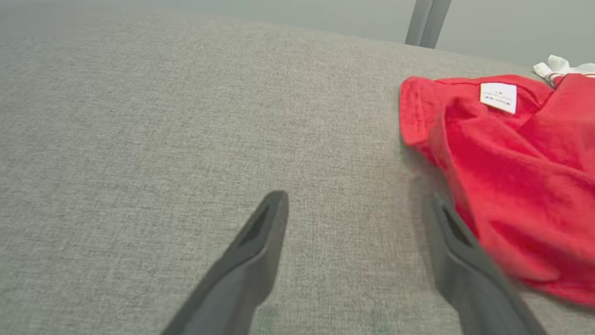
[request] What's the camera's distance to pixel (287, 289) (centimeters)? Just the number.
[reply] 14.3
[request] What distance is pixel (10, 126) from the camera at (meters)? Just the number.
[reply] 0.209
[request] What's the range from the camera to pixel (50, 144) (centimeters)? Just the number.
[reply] 19.9
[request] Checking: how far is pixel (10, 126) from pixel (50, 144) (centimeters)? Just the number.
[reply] 3.2
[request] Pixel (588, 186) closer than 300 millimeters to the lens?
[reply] Yes.
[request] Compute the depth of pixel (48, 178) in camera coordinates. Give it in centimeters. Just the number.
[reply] 18.0
